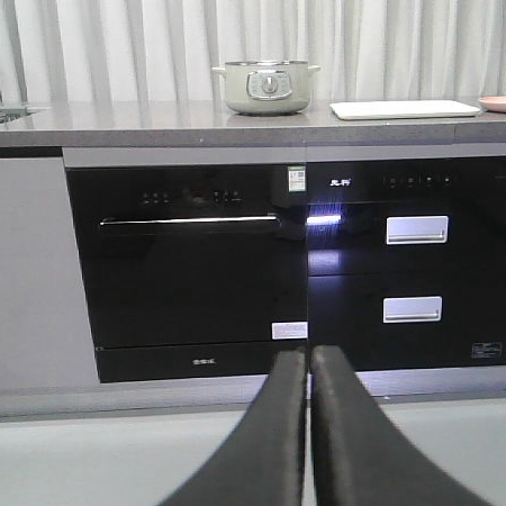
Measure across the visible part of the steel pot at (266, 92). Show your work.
Real size ≈ 13.4 cm
Edges: (266, 61), (266, 114)
Size in pixels = 114 - 61 = 53 px
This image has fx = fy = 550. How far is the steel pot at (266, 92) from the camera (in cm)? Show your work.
Depth = focal length * real size / size in pixels = 550 * 13.4 / 53 = 139.1 cm
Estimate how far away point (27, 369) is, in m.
1.54
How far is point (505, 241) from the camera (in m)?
1.49
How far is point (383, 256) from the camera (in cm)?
148.5
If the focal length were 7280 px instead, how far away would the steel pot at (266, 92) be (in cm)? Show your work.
Depth = focal length * real size / size in pixels = 7280 * 13.4 / 53 = 1840.6 cm
